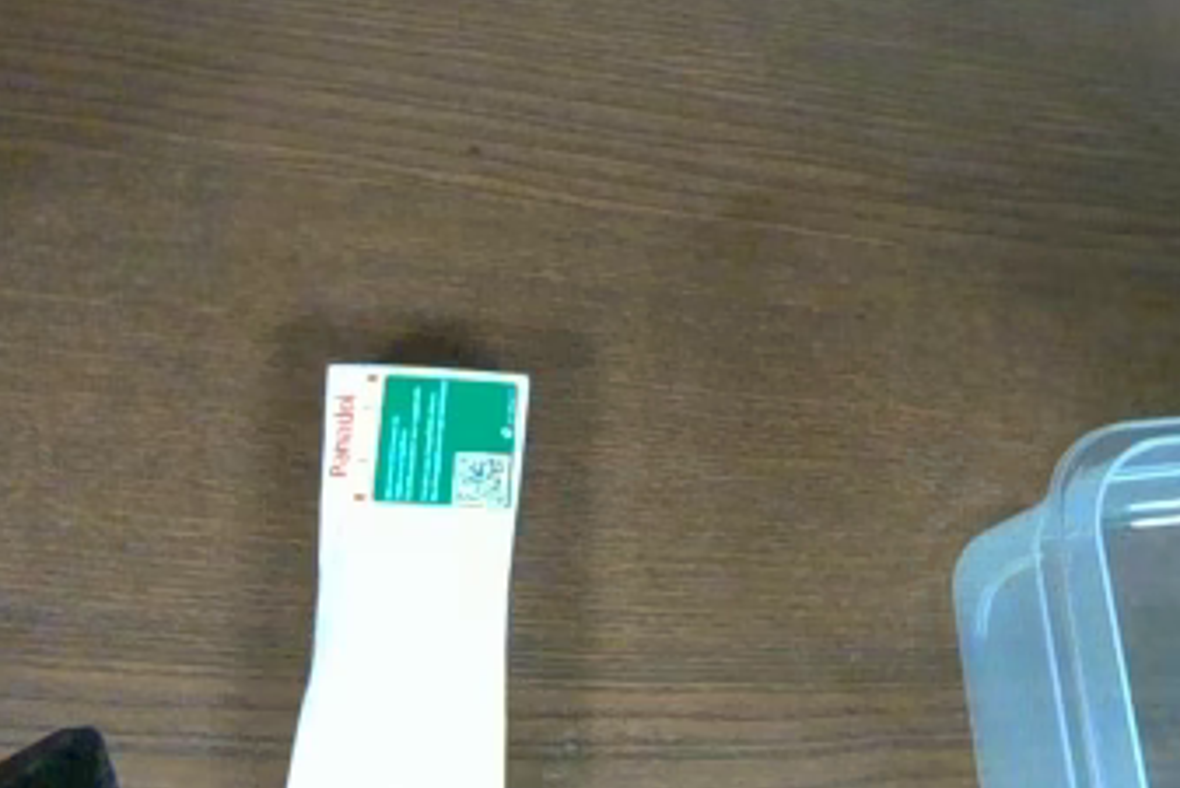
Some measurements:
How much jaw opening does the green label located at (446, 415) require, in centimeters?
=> roughly 3 centimeters
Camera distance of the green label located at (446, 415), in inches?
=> roughly 11 inches
